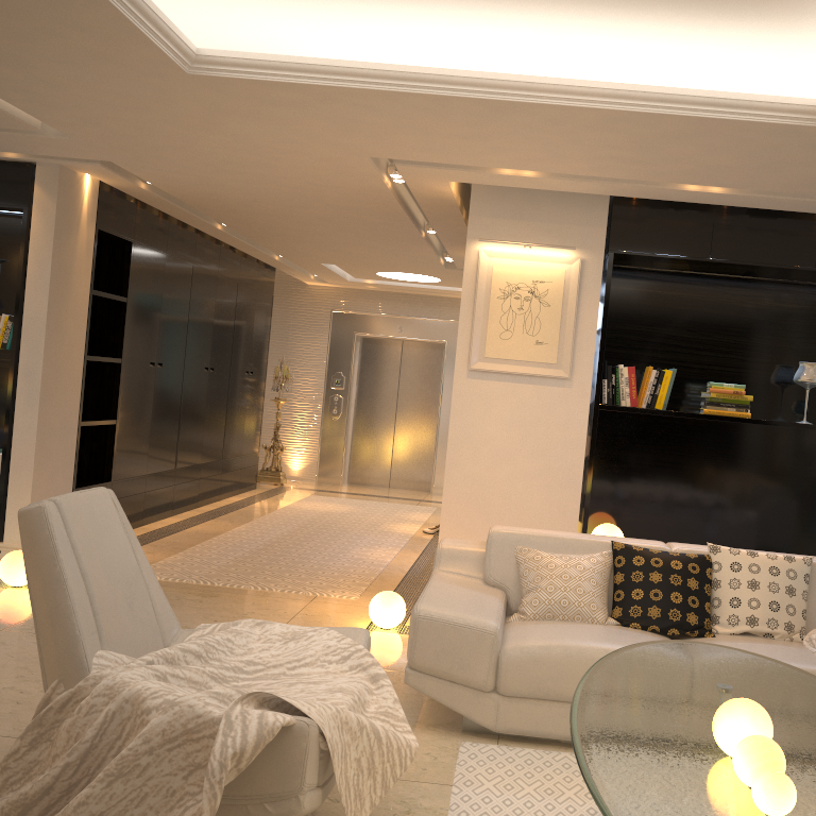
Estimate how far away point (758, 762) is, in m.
2.056
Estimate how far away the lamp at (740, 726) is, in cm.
228.7
